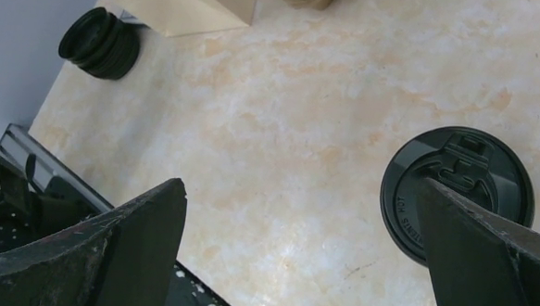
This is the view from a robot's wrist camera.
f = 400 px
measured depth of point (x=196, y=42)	54.3 centimeters.
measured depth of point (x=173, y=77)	55.1 centimeters.
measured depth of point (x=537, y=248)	7.9 centimeters.
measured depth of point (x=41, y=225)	50.1 centimeters.
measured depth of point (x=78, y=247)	8.9 centimeters.
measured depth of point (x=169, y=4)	51.1 centimeters.
